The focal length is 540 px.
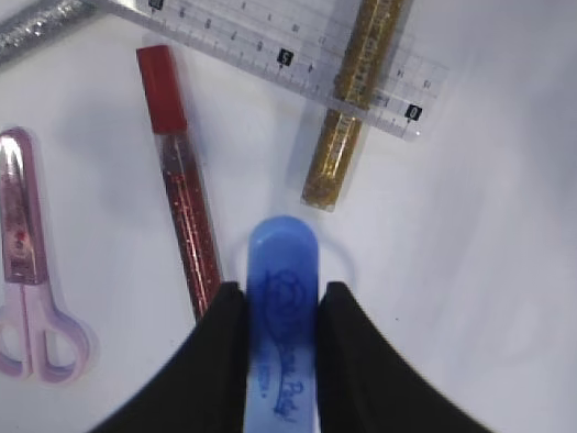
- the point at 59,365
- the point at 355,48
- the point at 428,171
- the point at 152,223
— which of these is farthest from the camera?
the point at 59,365

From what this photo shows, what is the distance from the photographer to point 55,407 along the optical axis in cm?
28.3

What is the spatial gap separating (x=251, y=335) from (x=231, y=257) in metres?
0.13

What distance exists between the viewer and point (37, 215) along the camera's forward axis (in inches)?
9.53

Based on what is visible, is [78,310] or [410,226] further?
[78,310]

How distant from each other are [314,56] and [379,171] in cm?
5.3

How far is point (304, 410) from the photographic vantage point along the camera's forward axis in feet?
0.37

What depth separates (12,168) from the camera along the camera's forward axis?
234 millimetres

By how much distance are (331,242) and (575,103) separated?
0.348ft

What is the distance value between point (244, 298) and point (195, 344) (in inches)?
0.79

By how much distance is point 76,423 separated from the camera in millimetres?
285

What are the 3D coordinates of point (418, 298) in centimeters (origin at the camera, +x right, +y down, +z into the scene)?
(5.5, 3.5, 23.3)

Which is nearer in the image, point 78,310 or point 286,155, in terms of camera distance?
point 286,155

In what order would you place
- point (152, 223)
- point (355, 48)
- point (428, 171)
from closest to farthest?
point (355, 48) < point (428, 171) < point (152, 223)

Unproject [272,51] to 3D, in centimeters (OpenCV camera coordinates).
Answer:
(-0.6, -6.1, 19.5)

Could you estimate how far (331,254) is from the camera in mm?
231

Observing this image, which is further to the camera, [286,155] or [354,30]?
[286,155]

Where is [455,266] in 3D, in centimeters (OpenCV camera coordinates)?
(6.9, 2.1, 22.6)

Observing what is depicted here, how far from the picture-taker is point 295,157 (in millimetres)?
218

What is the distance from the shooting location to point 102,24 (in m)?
0.21

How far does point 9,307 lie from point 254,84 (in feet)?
0.53

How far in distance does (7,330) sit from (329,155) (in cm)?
18.3

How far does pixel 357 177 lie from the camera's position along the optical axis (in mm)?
218
